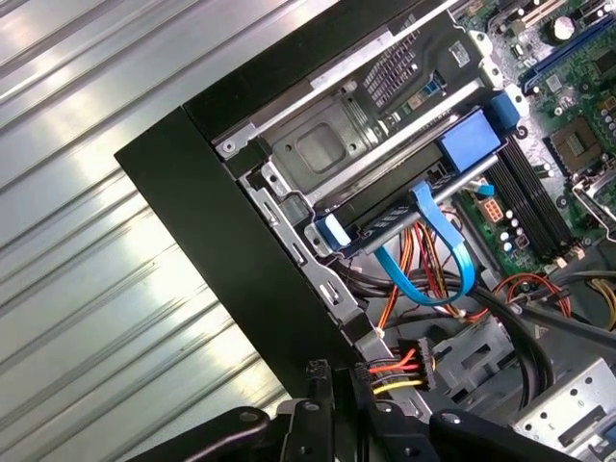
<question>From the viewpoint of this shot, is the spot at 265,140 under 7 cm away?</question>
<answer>No</answer>
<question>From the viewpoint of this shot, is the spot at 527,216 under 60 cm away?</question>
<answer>Yes</answer>
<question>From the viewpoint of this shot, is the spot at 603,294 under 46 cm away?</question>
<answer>Yes</answer>
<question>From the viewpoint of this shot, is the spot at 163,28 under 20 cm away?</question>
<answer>No</answer>
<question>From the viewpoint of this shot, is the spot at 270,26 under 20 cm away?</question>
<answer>No</answer>
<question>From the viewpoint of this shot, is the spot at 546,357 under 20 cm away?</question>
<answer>No</answer>
